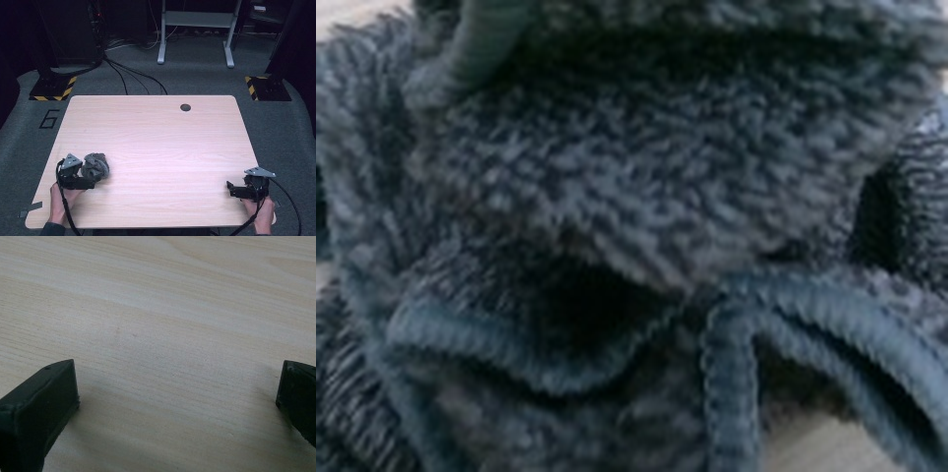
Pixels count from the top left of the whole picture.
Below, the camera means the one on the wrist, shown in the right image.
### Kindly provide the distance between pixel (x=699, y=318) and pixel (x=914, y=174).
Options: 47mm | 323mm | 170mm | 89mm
47mm

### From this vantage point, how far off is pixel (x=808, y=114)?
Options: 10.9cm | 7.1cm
7.1cm

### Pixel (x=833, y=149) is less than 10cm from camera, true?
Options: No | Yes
Yes

